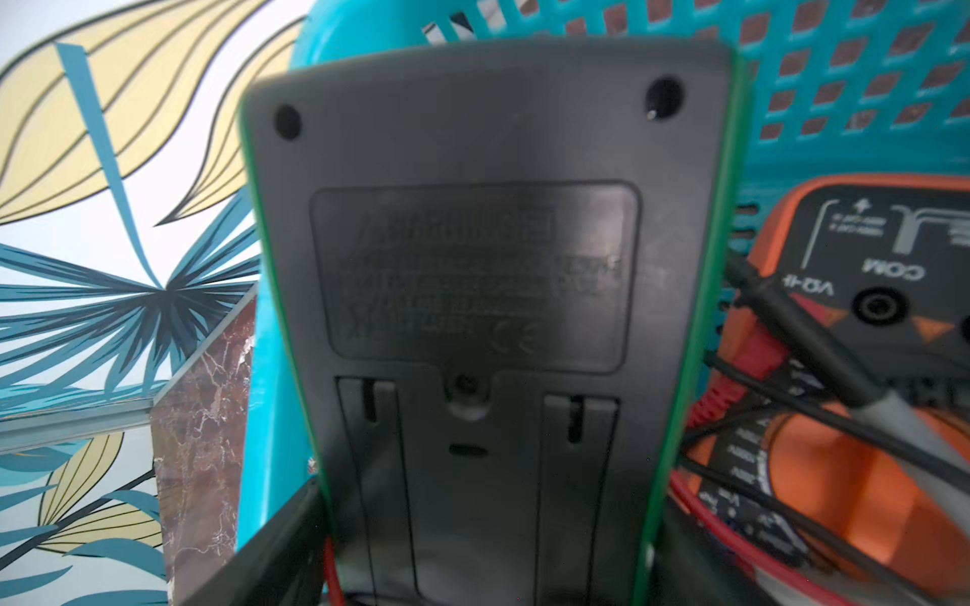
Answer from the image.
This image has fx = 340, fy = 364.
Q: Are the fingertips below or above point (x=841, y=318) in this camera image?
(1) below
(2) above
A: (1) below
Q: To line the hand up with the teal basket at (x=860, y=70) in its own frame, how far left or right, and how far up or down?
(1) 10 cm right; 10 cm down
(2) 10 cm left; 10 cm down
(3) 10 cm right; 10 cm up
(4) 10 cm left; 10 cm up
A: (3) 10 cm right; 10 cm up
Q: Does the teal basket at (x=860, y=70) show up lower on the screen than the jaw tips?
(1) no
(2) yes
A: (1) no
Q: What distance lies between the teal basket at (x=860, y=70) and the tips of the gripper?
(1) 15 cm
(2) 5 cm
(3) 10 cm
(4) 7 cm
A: (1) 15 cm
